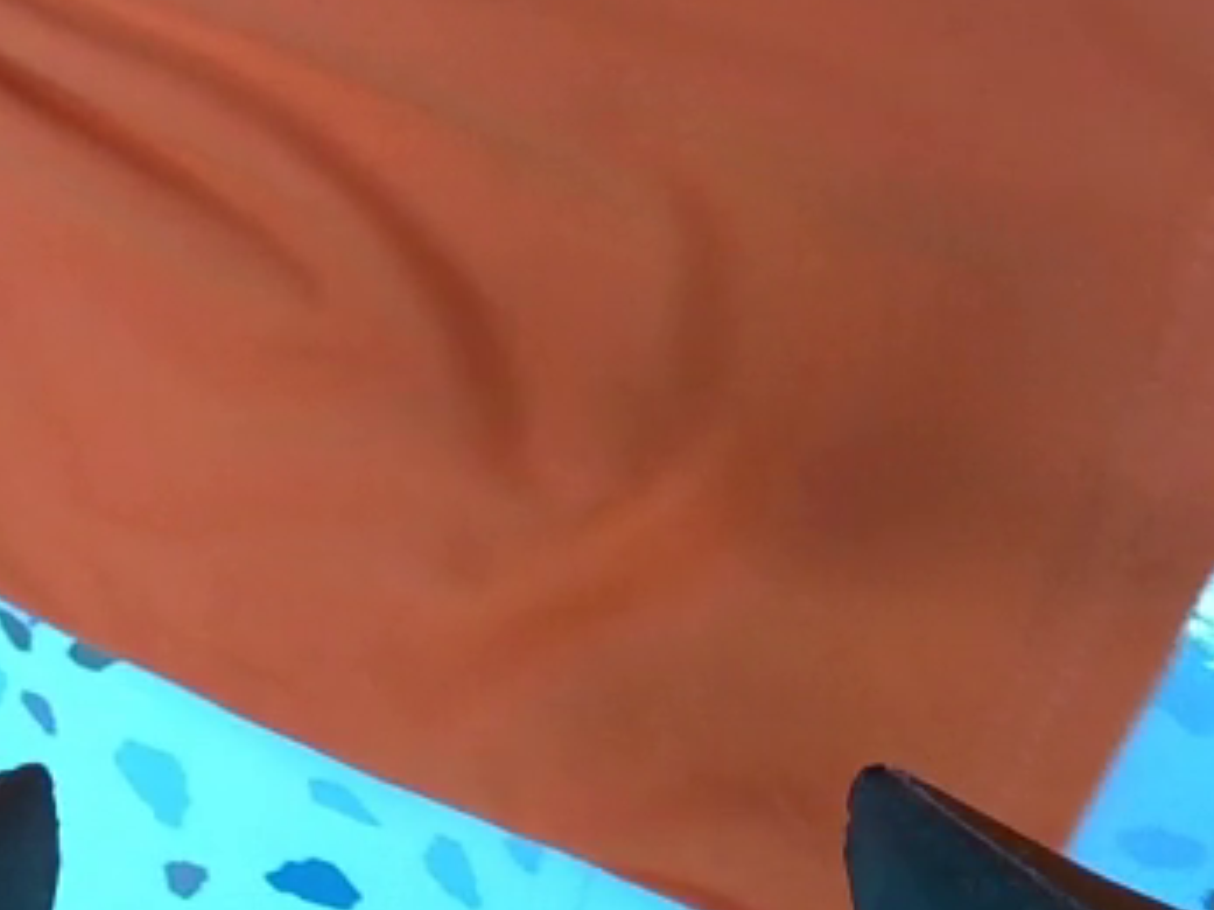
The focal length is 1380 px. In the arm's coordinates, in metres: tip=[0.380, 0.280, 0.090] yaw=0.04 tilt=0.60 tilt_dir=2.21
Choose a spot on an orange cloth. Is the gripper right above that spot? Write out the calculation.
Orange cloth: pixel (631, 299)
Going straight down, the gripper lands at: (629, 577)
Gap right in the image ~ -0.001 m
Gap up in the image ~ 0.043 m
Image right, in the arm's axes = (cos(yaw), sin(yaw)) = (cos(0.04), sin(0.04)) = (0.999, 0.040)
Image up, in the arm's axes = (-sin(yaw), cos(yaw)) = (-0.040, 0.999)
Move = gap right * image right + gap up * image up = -0.001 * (0.999, 0.040) + 0.043 * (-0.040, 0.999) = (-0.003, 0.043) m
Goal = tip + move = (0.380, 0.280) + (-0.003, 0.043) = (0.377, 0.323) m
Length of the move = sqrt((-0.003)**2 + 0.043**2) = 0.043 m
Lined up (within 0.02 m)? 0.043 >= 0.02, so no
